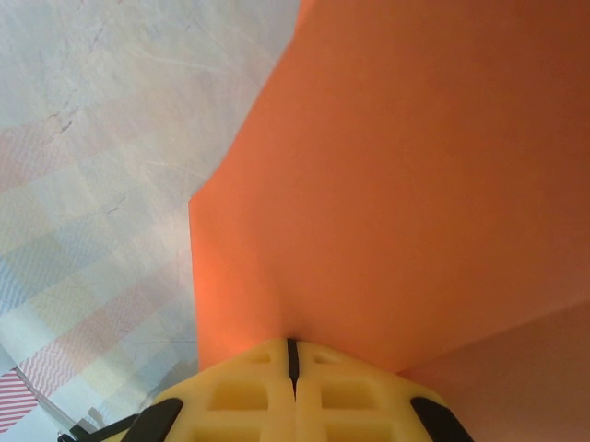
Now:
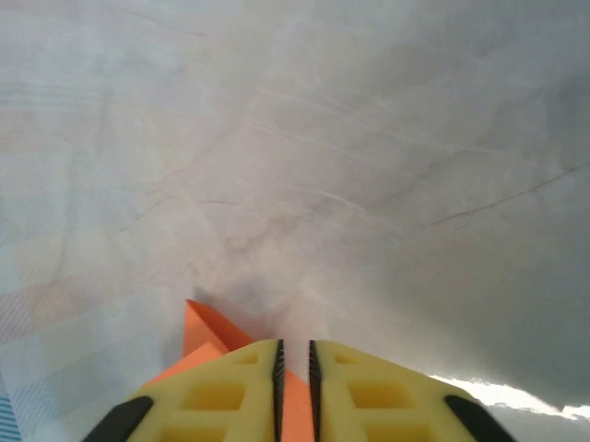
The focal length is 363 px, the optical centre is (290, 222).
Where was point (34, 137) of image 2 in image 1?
out of view
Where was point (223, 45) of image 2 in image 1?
out of view
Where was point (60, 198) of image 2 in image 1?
out of view
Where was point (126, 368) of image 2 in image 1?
[105, 238]
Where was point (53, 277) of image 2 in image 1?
out of view
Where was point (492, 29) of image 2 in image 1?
out of view
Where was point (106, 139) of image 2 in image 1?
out of view
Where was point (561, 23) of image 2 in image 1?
out of view
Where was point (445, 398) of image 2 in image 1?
on the gripper
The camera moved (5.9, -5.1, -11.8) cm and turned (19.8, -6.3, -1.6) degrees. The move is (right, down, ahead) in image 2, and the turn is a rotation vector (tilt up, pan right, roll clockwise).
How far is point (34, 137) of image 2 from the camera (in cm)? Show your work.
Match in image 1: out of view, so can't triangulate
Depth by eye ~ 26.2 cm
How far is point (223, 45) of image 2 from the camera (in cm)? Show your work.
Match in image 1: out of view, so can't triangulate
Depth by eye ~ 12.6 cm
